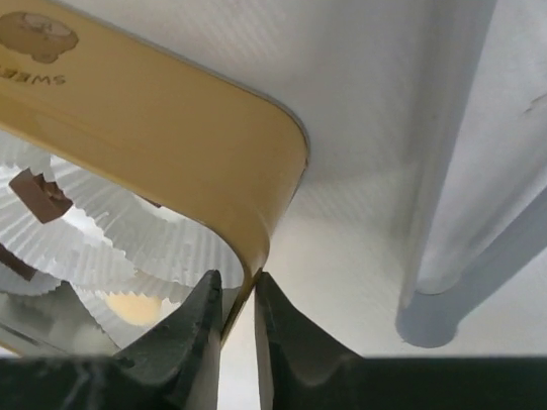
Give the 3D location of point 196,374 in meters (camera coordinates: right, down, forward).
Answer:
(-0.013, 0.027, 0.068)

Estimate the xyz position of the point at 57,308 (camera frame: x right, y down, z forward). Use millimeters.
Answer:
(-123, 58, 236)

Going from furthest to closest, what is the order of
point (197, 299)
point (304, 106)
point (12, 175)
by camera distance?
point (12, 175) → point (304, 106) → point (197, 299)

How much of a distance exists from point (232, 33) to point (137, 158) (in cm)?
5.3

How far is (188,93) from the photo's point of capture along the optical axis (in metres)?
0.13

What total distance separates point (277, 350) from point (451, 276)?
11.9cm

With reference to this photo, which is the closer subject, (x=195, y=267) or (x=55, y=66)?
(x=55, y=66)

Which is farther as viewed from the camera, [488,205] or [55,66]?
[488,205]

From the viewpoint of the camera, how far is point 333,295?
20.7 cm

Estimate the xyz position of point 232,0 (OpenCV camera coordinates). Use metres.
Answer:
(-0.013, -0.060, 0.128)

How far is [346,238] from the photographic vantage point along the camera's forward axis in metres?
0.18

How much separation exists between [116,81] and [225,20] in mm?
38

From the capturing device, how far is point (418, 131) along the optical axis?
0.454ft

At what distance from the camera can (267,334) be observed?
87 mm

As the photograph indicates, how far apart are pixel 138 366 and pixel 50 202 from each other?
5.02 inches

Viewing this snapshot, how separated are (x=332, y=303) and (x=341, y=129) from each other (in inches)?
3.85

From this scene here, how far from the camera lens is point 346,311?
0.699 feet

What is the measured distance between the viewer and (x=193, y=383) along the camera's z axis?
64mm

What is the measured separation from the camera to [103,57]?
12.8cm

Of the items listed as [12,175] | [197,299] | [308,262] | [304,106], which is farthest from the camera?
[308,262]

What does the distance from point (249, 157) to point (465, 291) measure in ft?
0.36

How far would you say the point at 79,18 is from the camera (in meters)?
0.14

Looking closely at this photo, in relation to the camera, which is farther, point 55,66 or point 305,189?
point 305,189
